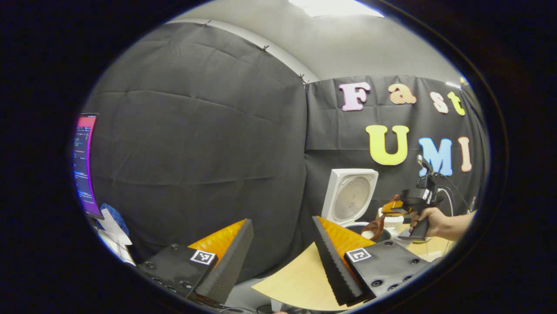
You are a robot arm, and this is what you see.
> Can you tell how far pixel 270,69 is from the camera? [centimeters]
90.2
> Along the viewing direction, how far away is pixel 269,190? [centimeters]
88.6
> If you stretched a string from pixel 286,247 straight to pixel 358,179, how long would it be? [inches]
39.9
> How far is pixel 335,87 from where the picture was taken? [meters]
1.115
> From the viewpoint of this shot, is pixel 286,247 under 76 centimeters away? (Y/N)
N
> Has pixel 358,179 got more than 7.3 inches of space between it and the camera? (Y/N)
Y
